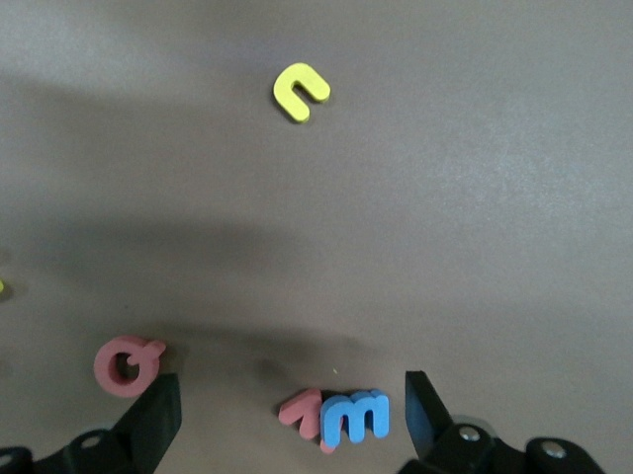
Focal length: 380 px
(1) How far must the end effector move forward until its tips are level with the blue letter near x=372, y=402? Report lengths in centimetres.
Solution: 3.4
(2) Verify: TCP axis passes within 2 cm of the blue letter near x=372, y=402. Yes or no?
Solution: No
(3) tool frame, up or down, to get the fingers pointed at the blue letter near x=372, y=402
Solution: down
